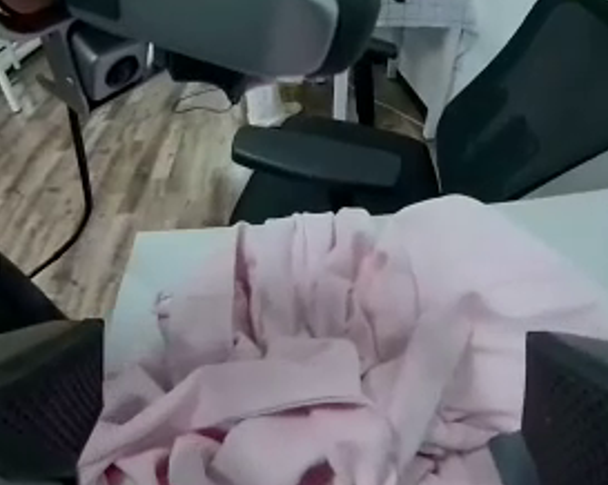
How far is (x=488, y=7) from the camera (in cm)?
99.2

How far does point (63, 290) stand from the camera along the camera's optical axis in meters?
1.182

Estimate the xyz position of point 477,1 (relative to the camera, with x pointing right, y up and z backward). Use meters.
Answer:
(0.717, 0.948, -1.044)

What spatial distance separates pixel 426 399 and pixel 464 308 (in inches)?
3.28

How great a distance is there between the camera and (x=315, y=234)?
12.42 inches

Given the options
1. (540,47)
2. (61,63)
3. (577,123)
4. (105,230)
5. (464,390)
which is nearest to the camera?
(61,63)

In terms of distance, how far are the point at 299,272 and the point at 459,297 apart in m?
0.126

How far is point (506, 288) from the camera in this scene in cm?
25.3

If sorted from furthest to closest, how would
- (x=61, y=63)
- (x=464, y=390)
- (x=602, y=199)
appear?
(x=602, y=199) > (x=464, y=390) > (x=61, y=63)

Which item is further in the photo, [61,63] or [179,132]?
[179,132]

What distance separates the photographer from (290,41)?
0.234ft

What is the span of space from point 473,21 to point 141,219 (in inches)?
65.82

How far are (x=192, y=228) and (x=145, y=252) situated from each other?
109.5 centimetres

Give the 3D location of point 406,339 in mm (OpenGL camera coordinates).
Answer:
(69, -67, -224)

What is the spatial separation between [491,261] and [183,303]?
257mm

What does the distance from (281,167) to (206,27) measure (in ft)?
1.206

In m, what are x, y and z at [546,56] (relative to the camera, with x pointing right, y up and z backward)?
(0.511, 0.365, -0.536)

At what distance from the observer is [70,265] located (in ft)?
4.110

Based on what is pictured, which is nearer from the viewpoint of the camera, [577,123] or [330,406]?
[330,406]

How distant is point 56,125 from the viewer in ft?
6.299

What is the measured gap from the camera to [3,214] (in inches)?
55.87

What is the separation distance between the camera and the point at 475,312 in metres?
0.242

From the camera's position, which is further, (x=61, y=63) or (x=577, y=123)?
(x=577, y=123)
